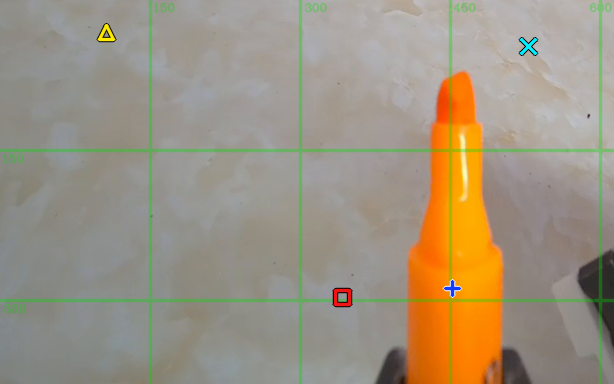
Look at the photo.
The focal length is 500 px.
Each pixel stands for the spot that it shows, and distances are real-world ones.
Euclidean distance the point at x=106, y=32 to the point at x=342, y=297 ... 7.6 inches
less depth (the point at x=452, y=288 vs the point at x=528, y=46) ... The point at x=452, y=288
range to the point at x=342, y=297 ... 10.6 inches
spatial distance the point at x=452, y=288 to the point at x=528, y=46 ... 12.7 inches
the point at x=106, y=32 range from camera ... 12.4 inches
